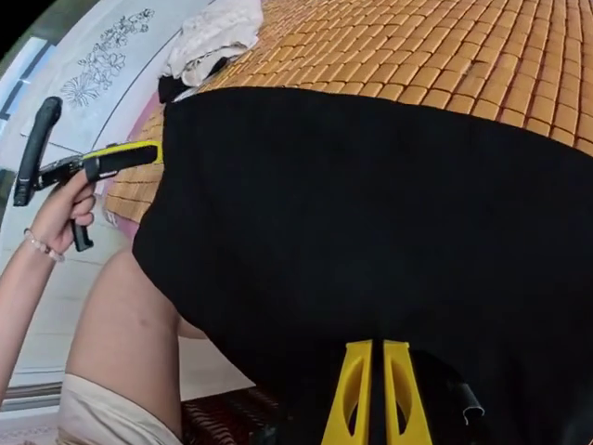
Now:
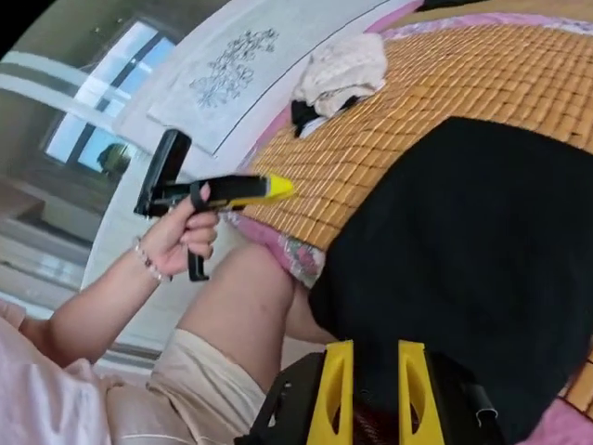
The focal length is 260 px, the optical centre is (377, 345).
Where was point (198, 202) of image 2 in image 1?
moved
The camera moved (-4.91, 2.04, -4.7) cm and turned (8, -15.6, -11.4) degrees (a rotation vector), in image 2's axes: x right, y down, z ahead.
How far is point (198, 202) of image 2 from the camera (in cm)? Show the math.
Match in image 1: it moved, so can't triangulate
Estimated depth ≈ 22.3 cm
